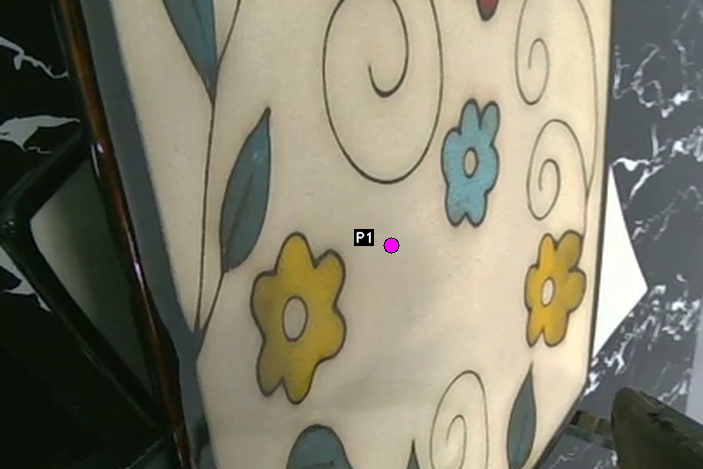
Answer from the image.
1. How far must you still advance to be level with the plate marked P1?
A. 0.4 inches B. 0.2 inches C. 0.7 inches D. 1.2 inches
D
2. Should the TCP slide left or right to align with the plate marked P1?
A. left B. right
A
